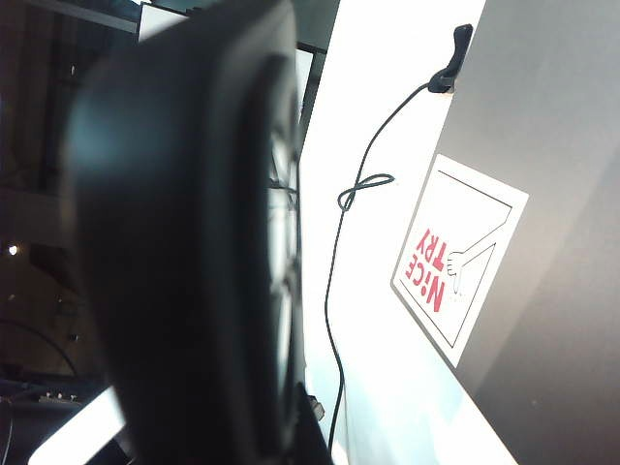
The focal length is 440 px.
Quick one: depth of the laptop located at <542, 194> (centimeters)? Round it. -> 18 cm from the camera.
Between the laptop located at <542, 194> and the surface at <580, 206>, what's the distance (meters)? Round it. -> roughly 0.02 m
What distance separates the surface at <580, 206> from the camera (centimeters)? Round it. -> About 16 cm from the camera.
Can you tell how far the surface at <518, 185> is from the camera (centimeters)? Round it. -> It's 20 cm away.
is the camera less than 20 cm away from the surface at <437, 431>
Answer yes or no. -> no
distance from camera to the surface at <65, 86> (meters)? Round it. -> I'd estimate 3.86 m.
